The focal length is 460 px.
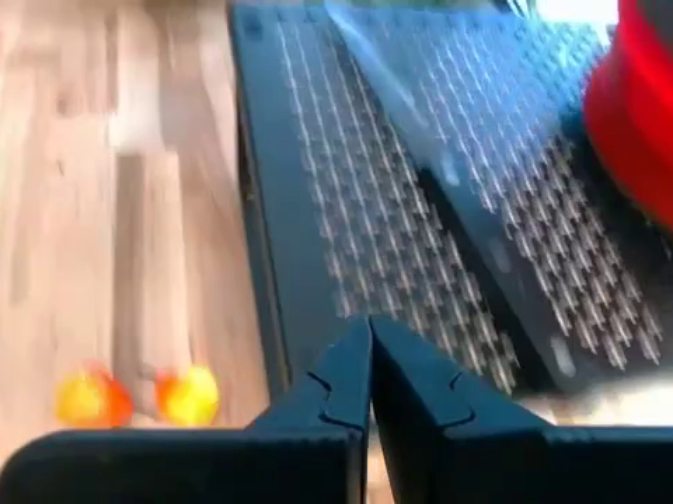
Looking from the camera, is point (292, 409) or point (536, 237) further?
point (536, 237)

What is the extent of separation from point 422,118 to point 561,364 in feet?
0.388

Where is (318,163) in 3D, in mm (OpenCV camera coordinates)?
(-7, -37, 187)

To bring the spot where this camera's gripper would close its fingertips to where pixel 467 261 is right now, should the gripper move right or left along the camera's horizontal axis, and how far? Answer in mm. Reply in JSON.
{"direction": "right", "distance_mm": 40}

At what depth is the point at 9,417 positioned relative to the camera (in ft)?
0.775

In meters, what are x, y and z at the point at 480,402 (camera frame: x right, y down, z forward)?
(0.020, 0.021, 0.064)

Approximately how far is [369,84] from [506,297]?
0.117 m

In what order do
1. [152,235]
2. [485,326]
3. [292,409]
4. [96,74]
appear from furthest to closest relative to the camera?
[96,74]
[152,235]
[485,326]
[292,409]

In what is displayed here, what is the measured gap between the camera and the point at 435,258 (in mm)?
174

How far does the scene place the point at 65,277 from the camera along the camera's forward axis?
279mm

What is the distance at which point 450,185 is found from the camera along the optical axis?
7.20 inches

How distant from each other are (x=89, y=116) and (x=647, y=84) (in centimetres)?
35.4

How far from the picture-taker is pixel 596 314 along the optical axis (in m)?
0.172

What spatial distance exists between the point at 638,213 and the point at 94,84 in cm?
38.4

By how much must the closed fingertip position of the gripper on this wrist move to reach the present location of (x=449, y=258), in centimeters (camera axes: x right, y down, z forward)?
(3.4, -1.6, 6.5)

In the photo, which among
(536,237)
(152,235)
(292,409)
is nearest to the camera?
(292,409)

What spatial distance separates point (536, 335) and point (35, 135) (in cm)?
35.3

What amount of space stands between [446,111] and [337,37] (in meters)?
0.069

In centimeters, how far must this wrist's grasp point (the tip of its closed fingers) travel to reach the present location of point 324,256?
6.0

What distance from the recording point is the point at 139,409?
0.821 ft

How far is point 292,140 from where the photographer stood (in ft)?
0.625

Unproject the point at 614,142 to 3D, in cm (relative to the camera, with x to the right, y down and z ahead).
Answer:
(11.7, -4.6, 19.1)

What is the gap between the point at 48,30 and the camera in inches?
14.98

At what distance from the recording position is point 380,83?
0.213 meters

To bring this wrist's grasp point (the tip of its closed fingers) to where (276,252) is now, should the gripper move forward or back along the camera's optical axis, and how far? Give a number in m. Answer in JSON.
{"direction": "forward", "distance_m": 0.054}

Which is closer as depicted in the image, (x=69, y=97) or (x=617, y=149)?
(x=617, y=149)
